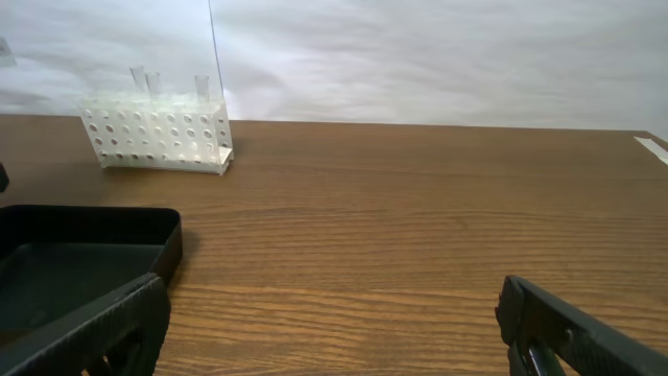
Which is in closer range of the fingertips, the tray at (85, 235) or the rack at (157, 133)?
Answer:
The tray
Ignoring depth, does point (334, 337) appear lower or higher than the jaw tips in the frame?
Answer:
Lower
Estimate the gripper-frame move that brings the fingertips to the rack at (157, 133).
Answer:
23.7 cm left, then 7.1 cm down, then 35.2 cm forward
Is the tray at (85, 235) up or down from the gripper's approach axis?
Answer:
Down
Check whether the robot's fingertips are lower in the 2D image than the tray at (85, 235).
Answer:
Yes
